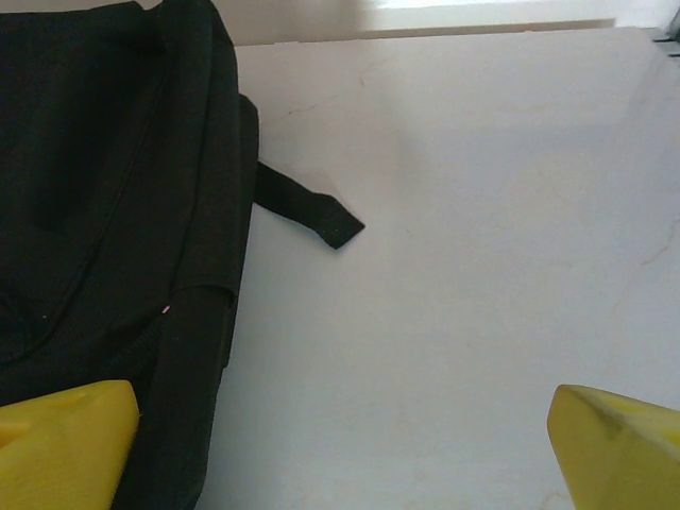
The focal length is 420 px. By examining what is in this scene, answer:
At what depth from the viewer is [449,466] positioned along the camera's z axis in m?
0.147

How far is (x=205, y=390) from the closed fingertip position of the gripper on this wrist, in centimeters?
4.2

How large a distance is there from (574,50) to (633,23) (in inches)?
4.04

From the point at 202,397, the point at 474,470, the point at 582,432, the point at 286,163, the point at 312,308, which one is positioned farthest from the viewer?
the point at 286,163

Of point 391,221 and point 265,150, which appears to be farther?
point 265,150

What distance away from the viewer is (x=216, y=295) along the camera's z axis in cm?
13.0

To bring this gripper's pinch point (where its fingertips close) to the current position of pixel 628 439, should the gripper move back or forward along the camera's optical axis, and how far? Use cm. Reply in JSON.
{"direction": "back", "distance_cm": 2.4}

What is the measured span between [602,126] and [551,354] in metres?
0.186

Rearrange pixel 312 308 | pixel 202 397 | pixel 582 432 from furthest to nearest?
pixel 312 308 > pixel 202 397 > pixel 582 432

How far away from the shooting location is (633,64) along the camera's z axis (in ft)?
1.079

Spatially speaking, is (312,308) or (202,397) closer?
(202,397)

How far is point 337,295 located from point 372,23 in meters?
0.313

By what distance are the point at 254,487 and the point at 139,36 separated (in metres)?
0.230

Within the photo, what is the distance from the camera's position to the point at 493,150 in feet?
0.868

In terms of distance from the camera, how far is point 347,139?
280 mm

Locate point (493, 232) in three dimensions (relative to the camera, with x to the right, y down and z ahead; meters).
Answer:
(0.083, -0.011, 0.219)

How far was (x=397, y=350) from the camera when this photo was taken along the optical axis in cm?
17.8

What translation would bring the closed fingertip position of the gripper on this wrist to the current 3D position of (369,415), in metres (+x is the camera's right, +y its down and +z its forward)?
(0.011, 0.029, 0.067)

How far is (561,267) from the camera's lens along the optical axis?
201mm

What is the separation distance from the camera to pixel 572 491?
0.087 m

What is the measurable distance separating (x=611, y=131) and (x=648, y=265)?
116 mm

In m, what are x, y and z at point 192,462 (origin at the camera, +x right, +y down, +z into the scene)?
(-0.035, 0.052, 0.102)

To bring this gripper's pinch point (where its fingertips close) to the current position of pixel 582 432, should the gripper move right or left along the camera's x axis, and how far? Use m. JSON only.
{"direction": "right", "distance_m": 0.048}

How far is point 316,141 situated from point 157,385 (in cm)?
20.6

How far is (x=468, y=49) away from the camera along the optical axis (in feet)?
1.188

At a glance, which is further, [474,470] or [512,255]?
[512,255]

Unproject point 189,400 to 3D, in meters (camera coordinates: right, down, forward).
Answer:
(-0.038, 0.038, 0.108)
